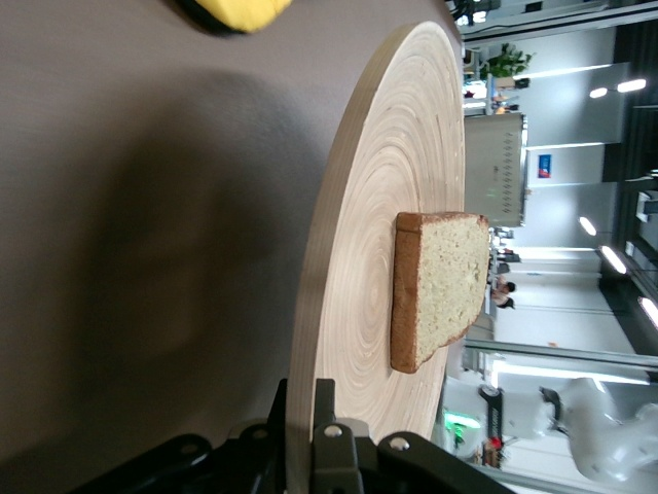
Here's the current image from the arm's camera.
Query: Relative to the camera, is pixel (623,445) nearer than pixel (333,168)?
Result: no
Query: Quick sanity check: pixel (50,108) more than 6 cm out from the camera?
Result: yes
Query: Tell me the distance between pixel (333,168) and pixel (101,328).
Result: around 9.8 cm
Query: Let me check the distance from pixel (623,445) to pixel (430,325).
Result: around 83.8 cm
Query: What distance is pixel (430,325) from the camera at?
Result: around 29.8 cm
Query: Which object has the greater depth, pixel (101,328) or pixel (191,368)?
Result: pixel (191,368)
